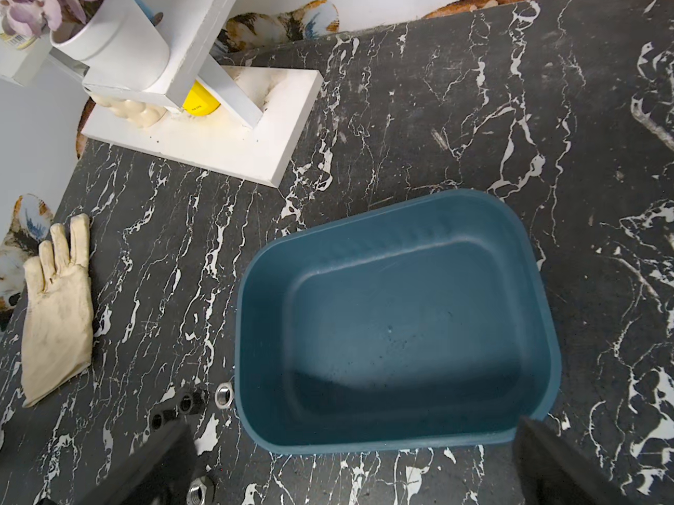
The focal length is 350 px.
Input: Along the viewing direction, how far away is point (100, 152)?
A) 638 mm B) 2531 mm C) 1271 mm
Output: A
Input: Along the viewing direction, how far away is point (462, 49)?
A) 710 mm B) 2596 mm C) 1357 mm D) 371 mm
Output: D
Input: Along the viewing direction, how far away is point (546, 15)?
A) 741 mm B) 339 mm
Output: B
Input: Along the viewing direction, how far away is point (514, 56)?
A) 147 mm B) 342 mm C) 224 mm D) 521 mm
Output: B
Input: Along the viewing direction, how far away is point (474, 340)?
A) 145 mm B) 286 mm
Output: B
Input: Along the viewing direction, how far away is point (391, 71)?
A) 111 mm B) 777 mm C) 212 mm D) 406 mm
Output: D
